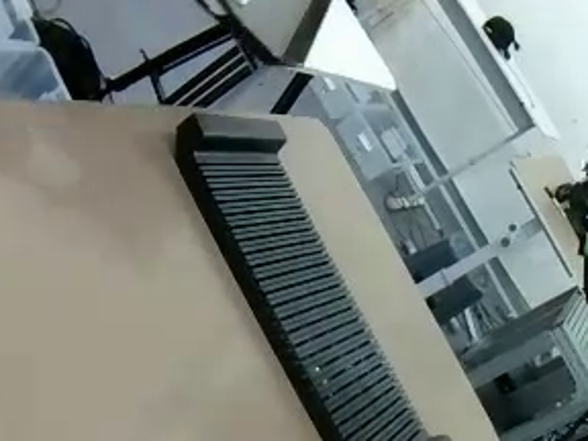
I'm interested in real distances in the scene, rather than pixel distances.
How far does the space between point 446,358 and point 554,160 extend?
2.126m

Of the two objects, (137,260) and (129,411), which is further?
(137,260)

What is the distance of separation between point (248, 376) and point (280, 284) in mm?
130

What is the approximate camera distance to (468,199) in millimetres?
4218

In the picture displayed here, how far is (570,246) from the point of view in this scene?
244.5 centimetres

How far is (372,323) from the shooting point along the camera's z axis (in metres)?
0.947

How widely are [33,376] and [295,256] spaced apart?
0.405 m

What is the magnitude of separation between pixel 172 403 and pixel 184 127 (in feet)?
1.084

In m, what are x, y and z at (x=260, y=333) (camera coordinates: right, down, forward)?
(-0.036, 0.116, 0.759)

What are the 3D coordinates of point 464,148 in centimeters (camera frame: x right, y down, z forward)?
(97.5, -43.3, 420.9)

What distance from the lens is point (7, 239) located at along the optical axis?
1.854 ft

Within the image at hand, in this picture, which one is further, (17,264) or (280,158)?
(280,158)

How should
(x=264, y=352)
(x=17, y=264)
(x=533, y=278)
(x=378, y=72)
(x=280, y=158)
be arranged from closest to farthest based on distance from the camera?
(x=17, y=264) < (x=264, y=352) < (x=280, y=158) < (x=378, y=72) < (x=533, y=278)

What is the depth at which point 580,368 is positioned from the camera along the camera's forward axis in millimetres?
2393

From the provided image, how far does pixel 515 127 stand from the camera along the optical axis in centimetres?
396.4

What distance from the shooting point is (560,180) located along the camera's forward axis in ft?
9.281

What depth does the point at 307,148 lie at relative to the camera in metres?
1.088

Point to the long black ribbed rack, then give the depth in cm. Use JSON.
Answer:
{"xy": [315, 313], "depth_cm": 82.5}
